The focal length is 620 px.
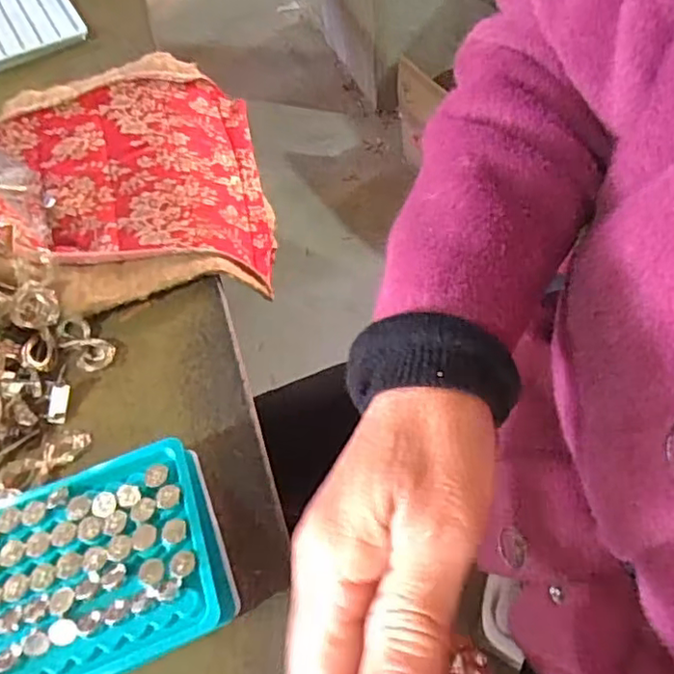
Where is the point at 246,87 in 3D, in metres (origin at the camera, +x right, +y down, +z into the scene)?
(-0.234, -0.667, 1.644)

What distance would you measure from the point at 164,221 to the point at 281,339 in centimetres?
74.8

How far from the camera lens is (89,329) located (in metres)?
0.426

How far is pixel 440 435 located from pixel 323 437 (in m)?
0.441

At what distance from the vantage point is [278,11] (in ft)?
5.690

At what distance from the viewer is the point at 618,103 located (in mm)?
265

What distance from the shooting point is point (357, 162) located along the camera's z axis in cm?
139.8

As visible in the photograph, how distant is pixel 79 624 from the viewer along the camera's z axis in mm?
308

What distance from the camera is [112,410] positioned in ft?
1.338

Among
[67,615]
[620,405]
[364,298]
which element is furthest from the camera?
[364,298]

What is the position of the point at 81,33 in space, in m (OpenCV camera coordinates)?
(-0.230, -0.279, 0.578)

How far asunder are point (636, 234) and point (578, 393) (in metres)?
0.096

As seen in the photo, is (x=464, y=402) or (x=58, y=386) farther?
(x=58, y=386)

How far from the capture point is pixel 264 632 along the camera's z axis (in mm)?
340

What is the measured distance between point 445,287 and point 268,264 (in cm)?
28.0

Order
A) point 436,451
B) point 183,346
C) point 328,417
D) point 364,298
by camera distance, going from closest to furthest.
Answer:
point 436,451 → point 183,346 → point 328,417 → point 364,298

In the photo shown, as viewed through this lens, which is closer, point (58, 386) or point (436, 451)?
point (436, 451)

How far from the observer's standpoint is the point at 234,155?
20.57 inches

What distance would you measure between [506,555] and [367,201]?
1.036 metres

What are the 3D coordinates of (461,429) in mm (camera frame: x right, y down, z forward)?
(44, 31, 215)

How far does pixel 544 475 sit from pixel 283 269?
0.933 meters

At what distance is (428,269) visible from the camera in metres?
0.254

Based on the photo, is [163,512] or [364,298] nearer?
[163,512]
